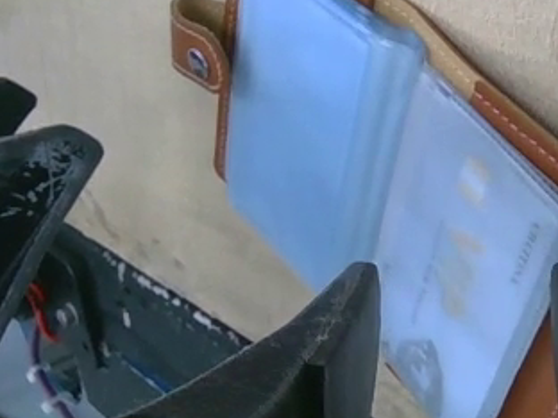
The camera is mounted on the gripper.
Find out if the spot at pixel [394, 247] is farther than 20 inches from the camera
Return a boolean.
False
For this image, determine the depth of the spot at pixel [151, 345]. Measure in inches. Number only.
16.5
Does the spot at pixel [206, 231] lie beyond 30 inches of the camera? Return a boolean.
False
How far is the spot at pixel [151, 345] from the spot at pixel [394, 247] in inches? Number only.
9.3
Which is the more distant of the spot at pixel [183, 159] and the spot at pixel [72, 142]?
spot at pixel [183, 159]
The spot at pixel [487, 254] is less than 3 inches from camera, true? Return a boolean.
False
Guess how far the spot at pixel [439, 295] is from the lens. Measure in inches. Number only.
7.7
